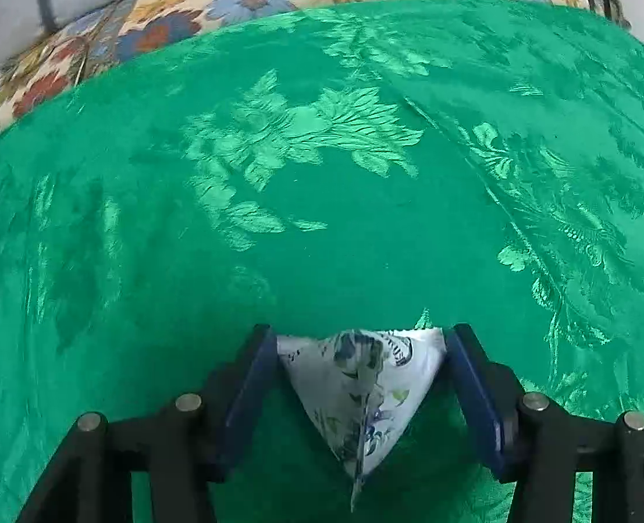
Compute the norm of the vector from pixel x=513, y=414 to pixel x=205, y=272. [cm]
12.3

Find the real distance, not the image one, between pixel x=231, y=135 and pixel x=300, y=484. [cm]
17.1

Report the depth value at pixel x=63, y=191. [cm]
17.7

Could you estimate how far pixel x=355, y=308 is from the camera in cm?
13.2

What's the camera's distance to pixel x=205, y=272 in cm?
14.5

Please identify which of pixel x=345, y=437 and pixel x=231, y=135 is nearest the camera.
pixel x=345, y=437

